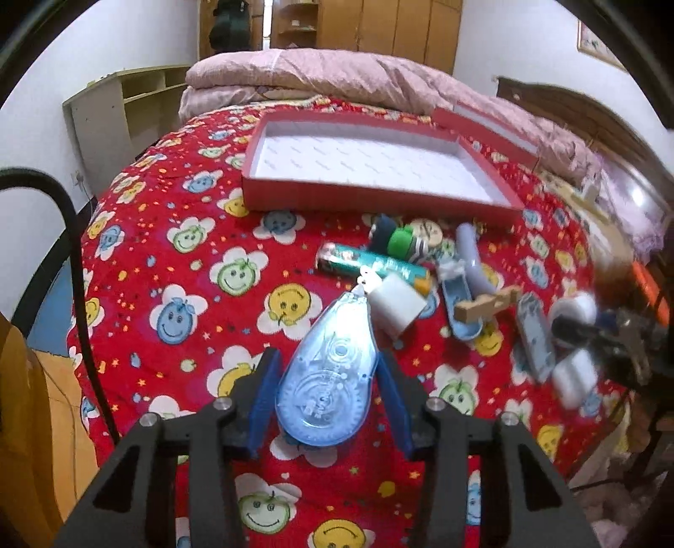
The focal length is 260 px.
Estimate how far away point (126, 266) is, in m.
0.155
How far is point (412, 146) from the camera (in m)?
0.308
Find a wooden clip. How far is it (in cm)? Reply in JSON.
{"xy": [484, 306], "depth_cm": 14.1}
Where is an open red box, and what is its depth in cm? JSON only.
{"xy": [370, 165], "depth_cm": 25.9}
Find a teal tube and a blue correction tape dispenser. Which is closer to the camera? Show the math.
Teal tube: at (370, 264), depth ≈ 17.0 cm
Blue correction tape dispenser: at (326, 380), depth ≈ 11.0 cm
Comparison: 11.0 < 17.0
Closer: blue correction tape dispenser
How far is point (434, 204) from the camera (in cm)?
19.7
